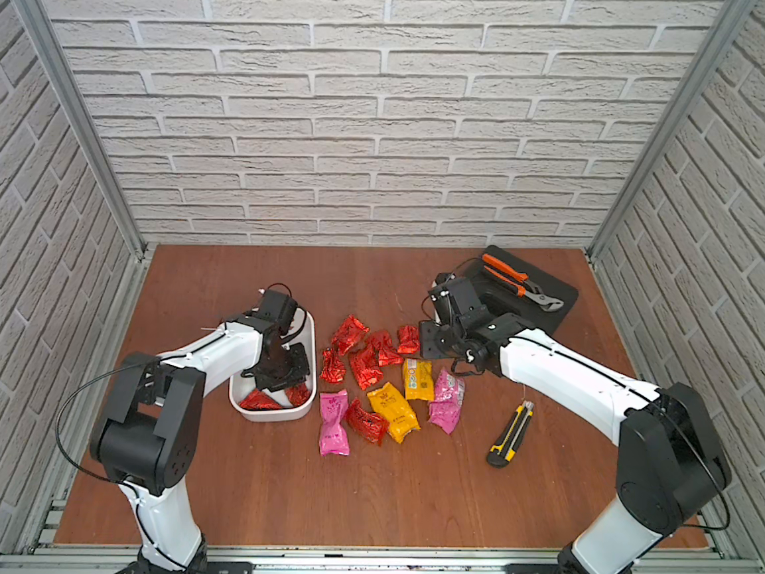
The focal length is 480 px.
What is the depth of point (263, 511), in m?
0.834
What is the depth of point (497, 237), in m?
1.248
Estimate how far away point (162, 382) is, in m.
0.541
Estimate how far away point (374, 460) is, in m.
0.892
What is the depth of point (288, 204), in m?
1.172
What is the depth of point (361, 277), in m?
1.184
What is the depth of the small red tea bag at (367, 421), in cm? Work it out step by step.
Physical span ≈ 9.2 cm
Endpoints: (349, 403), (385, 439)
Span in pixels = √((385 - 349)² + (439 - 403)²) = 51 px
Distance = focal length × physical span / span in pixels = 480 × 9.2 / 51 = 86.6 cm
